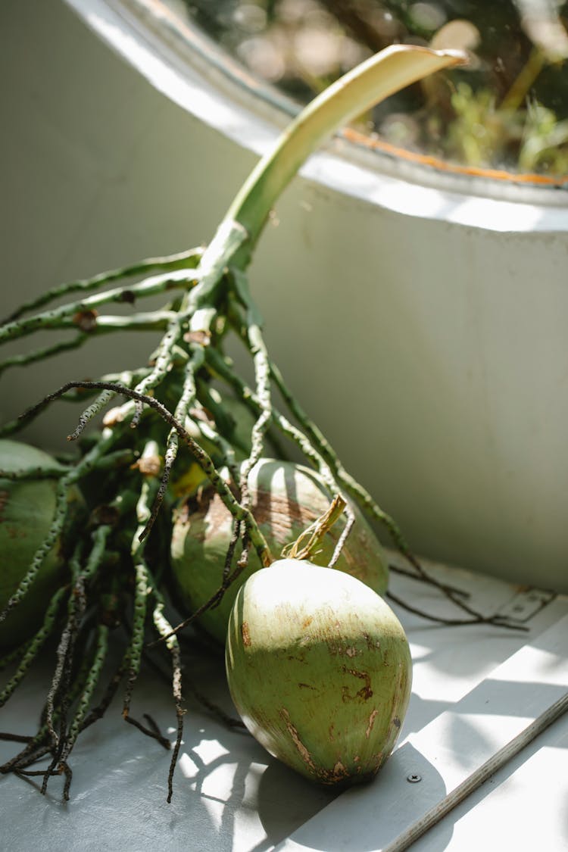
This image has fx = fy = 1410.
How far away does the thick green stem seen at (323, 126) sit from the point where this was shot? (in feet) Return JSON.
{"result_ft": 5.2}
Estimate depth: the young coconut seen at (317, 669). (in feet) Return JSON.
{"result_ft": 3.7}
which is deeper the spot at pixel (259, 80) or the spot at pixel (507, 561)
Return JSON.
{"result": "spot at pixel (259, 80)"}
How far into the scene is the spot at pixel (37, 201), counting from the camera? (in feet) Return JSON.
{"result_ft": 5.9}
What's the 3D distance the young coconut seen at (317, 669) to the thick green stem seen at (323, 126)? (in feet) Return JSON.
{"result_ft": 2.3}
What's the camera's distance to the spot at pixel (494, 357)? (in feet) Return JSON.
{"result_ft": 4.9}
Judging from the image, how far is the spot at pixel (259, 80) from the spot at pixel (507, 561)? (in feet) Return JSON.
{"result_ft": 2.3}
